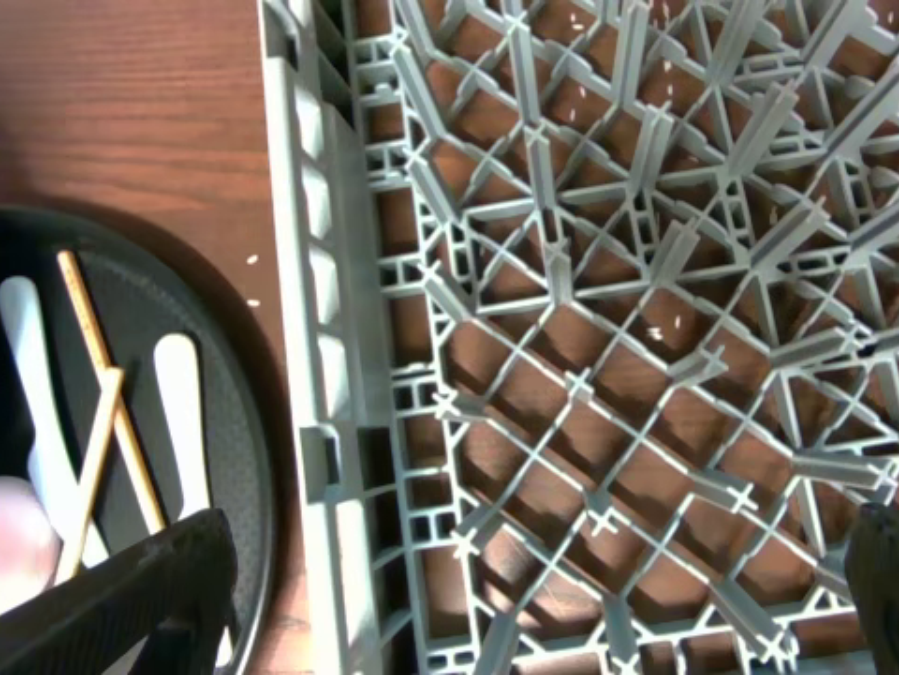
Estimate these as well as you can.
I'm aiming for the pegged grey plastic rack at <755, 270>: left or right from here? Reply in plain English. The lateral correction needed for the pegged grey plastic rack at <755, 270> is to the right.
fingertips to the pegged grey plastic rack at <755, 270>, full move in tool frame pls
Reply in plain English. The TCP reaches the pegged grey plastic rack at <755, 270> after a tool-frame translation of 112 mm to the right, 30 mm down and 232 mm forward.
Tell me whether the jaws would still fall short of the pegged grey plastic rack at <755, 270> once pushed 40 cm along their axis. no
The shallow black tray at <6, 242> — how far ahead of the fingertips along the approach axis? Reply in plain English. For the fingertips to be even with the shallow black tray at <6, 242>, the arm must advance 266 mm.
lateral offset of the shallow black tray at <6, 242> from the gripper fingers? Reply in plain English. To line the gripper up with the shallow black tray at <6, 242>, it needs to move 311 mm to the left.
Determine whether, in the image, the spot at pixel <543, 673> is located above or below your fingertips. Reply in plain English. In the image, the spot at pixel <543, 673> is below the fingertips.
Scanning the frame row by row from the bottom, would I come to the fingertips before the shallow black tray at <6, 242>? Yes.
